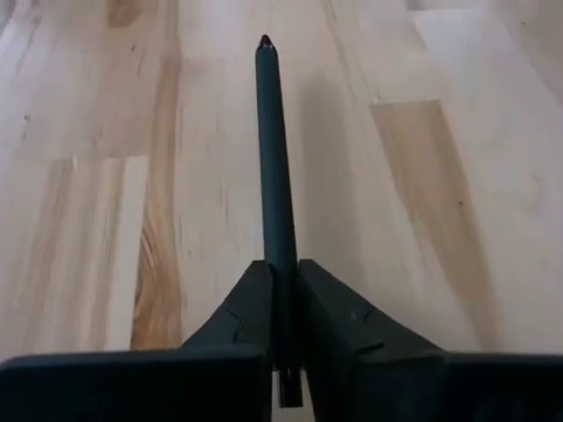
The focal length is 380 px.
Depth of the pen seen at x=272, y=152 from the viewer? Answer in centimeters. 11.6 centimeters.
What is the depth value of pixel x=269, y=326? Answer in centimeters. 6.9 centimeters.
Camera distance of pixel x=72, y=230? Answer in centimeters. 13.2 centimeters.
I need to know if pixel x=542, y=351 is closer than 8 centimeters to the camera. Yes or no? No.
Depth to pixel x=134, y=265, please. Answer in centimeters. 12.6 centimeters.
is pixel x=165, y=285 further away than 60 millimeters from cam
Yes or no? Yes.
